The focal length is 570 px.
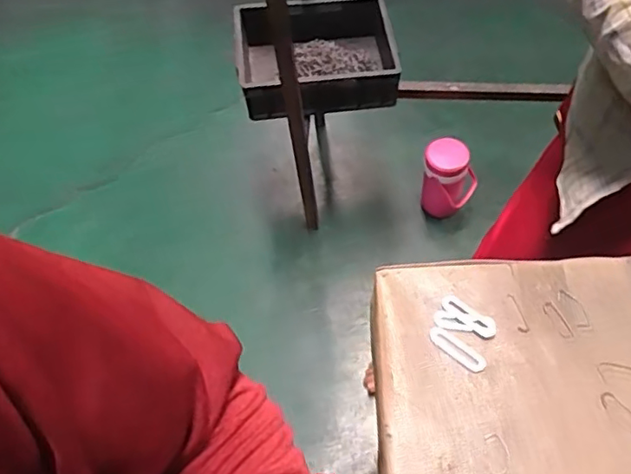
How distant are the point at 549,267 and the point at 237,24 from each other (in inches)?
40.88

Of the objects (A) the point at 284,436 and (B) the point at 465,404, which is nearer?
(A) the point at 284,436

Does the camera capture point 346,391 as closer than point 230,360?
No

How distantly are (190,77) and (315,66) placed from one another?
751 mm

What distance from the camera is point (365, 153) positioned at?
5.622ft

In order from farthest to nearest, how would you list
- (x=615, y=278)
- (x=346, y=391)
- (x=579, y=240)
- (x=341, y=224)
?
(x=341, y=224) → (x=346, y=391) → (x=579, y=240) → (x=615, y=278)

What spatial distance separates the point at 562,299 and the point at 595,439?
12.6 centimetres

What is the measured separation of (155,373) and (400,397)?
263mm

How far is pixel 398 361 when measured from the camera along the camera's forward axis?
0.49 meters

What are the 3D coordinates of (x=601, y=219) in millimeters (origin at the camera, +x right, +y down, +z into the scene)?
(338, -21, 628)

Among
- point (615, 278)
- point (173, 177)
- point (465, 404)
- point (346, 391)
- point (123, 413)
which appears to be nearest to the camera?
point (123, 413)

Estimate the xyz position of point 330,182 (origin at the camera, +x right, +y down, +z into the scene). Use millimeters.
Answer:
(53, -160, 1653)

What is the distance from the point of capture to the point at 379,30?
134.0cm

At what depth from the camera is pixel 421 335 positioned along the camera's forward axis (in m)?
0.51

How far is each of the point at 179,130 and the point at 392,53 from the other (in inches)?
31.58

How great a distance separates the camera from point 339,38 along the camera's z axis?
1.39 m

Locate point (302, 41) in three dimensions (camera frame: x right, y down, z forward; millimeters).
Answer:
(-23, -469, 1356)

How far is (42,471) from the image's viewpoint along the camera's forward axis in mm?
225

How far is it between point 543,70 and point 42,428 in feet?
6.55

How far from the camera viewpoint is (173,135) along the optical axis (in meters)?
1.82

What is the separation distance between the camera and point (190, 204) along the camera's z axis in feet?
5.72

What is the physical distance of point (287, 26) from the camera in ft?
4.38

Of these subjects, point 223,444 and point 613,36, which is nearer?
point 223,444
